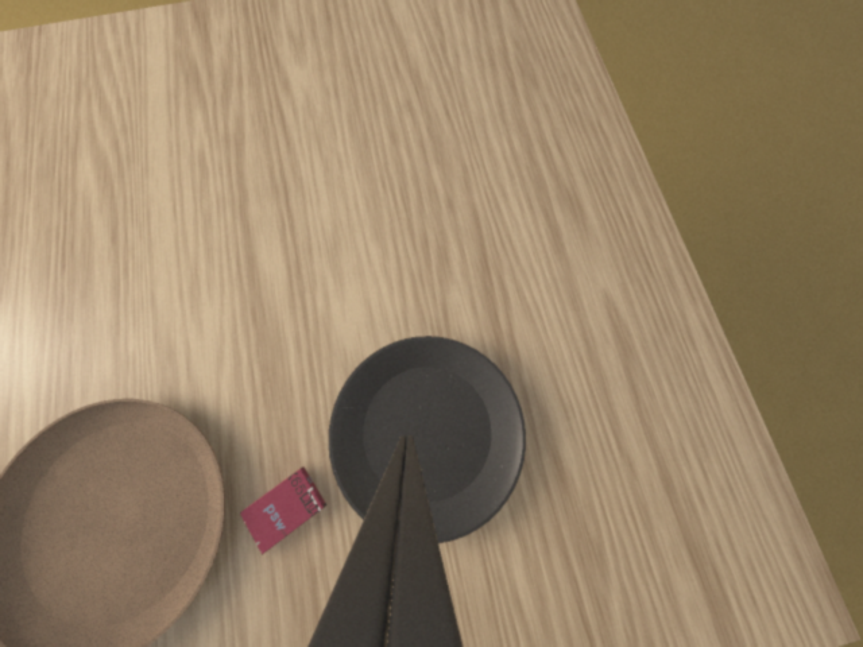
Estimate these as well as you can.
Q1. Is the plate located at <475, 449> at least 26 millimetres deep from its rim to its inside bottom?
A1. Nope

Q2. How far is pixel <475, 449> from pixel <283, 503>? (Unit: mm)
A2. About 183 millimetres

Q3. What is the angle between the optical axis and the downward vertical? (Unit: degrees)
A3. About 13°

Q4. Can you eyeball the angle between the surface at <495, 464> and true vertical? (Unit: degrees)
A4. About 66°

